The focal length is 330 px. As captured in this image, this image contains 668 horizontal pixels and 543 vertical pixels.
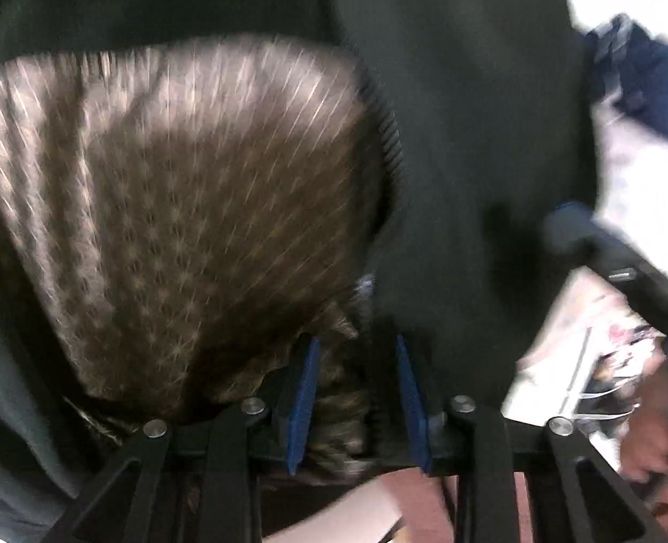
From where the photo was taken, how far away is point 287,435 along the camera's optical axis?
0.075m

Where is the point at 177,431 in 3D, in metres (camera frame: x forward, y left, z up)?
(0.075, 0.043, -0.043)

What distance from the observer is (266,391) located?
0.293 feet

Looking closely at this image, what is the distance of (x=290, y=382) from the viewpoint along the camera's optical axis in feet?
0.302

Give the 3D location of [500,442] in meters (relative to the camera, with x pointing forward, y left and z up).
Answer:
(0.064, -0.039, -0.041)

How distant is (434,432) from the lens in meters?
0.075

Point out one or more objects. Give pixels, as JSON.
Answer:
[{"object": "ribbed collar", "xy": [391, 132]}]

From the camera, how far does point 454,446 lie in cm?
7.1

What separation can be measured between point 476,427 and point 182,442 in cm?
7.5

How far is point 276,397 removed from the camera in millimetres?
87

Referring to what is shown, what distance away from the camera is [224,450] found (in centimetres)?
6.6

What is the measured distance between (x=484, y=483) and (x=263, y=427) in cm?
5.6

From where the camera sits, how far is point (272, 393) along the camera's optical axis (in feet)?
0.291
